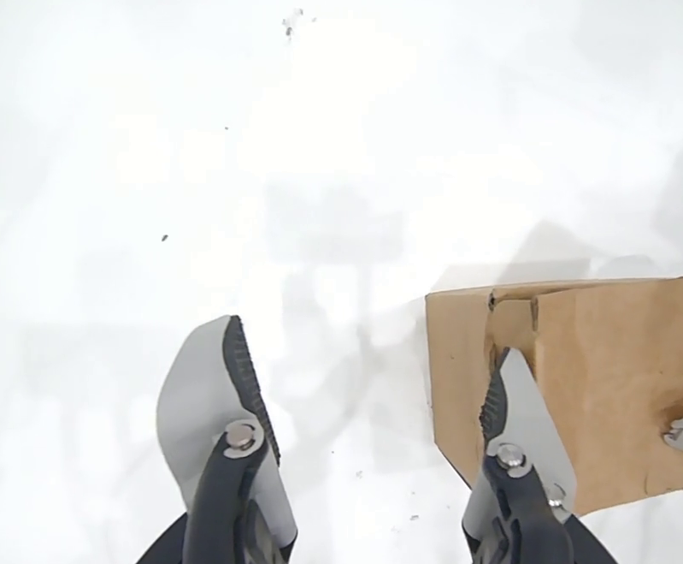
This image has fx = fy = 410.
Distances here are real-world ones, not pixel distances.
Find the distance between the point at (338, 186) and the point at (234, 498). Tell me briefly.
It's about 16.4 cm.
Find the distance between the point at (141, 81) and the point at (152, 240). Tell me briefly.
It's about 7.1 cm.
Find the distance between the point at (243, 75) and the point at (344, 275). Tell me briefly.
It's about 10.2 cm.
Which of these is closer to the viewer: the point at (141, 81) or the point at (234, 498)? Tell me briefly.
The point at (234, 498), it seems.
